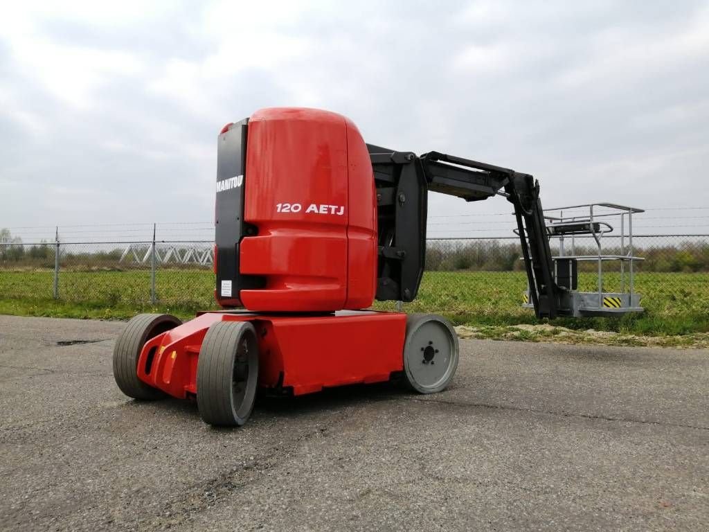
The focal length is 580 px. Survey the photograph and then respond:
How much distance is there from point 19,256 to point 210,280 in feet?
21.3

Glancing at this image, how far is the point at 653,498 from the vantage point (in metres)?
2.81

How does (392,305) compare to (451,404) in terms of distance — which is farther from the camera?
(392,305)

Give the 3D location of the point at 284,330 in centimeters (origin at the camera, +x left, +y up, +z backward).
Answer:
(51, -47, -427)

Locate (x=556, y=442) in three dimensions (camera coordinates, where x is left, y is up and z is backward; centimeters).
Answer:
(-129, -113, -370)

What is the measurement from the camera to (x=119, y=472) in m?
3.12

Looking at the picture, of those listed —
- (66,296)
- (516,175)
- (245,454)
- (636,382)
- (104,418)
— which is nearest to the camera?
(245,454)

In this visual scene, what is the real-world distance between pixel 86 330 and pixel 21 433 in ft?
20.9

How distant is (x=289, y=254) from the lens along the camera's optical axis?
444 centimetres

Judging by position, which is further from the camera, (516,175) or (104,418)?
(516,175)

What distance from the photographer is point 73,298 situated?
47.5ft

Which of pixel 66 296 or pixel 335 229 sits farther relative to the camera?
pixel 66 296

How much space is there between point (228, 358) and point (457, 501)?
5.80 ft

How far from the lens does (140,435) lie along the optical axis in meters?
3.84

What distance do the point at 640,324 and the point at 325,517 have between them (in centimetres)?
825

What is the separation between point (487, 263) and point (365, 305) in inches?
350

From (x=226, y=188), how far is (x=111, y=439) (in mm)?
2104

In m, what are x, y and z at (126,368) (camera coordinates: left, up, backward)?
(1.84, -0.82, -4.66)

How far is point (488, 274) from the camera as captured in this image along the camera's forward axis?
47.8ft

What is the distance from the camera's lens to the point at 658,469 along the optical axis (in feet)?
10.5

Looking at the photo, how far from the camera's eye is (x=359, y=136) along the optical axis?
494cm

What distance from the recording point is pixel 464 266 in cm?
1345

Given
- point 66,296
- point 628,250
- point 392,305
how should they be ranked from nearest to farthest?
point 628,250, point 392,305, point 66,296
